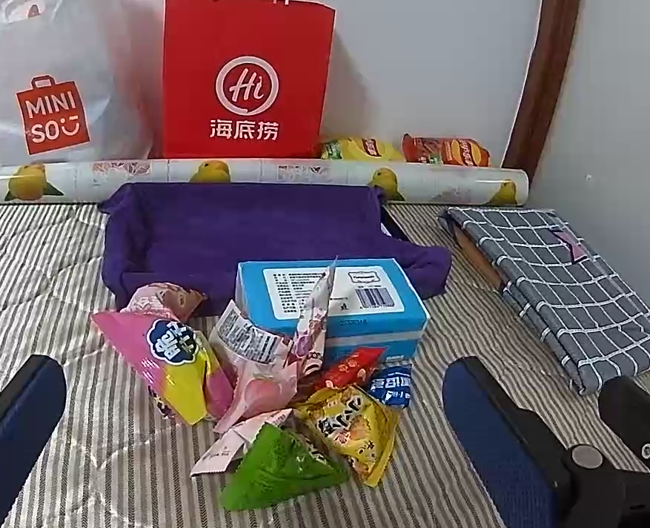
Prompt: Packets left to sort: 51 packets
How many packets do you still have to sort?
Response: 51 packets

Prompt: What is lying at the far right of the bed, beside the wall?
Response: A folded grey checked cloth item

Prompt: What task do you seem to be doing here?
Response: You seem to be sorting or picking up the snack packets piled on the striped bedding, perhaps to put them in the purple container.

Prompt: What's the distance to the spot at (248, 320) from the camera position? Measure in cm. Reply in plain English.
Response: I'd say 35.0 cm.

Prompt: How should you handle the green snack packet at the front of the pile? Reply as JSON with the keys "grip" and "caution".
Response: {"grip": "pinch gently by an edge or corner", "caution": "avoid squeezing hard, as the packet could burst or its contents could be crushed"}

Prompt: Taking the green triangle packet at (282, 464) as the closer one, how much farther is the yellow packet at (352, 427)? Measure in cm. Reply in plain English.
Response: Approximately 4.5 cm.

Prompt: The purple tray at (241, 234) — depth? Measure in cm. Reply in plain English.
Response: The camera is 54.2 cm from the purple tray at (241, 234).

